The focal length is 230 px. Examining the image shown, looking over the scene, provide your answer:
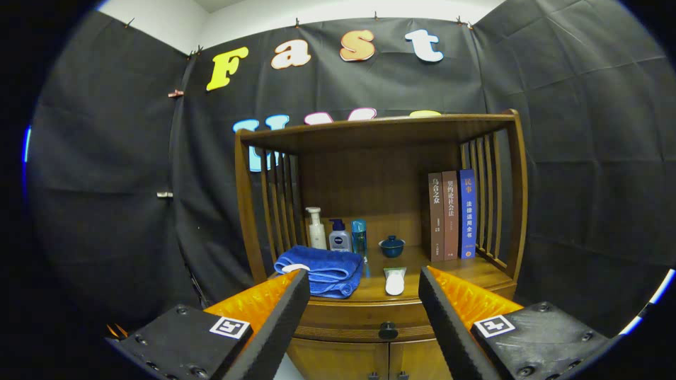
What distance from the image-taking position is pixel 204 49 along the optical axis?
1.17 metres

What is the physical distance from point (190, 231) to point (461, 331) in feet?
4.71

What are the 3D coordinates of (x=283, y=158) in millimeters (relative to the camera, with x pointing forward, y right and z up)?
(662, -161, 105)

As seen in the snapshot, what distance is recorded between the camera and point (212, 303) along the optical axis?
1.18m

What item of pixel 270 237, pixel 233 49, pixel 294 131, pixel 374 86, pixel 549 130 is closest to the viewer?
pixel 294 131

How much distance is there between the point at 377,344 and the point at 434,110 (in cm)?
110.4

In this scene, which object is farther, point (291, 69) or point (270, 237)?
point (291, 69)

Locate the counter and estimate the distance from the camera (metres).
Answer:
[473,272], 0.435 metres

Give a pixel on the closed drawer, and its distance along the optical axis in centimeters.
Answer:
[360,318], 40.2 centimeters

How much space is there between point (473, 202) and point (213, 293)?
4.967ft

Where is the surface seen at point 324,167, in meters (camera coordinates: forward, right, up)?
(0.753, -0.045, 0.084)

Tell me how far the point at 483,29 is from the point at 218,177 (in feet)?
6.14

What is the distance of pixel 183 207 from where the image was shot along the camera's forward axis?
1138 millimetres

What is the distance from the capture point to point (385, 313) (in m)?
0.39

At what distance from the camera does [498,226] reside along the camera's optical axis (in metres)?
0.43

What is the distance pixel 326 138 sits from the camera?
492mm

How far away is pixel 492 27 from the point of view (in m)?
0.79

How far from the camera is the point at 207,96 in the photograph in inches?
45.35

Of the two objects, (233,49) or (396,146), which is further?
(233,49)
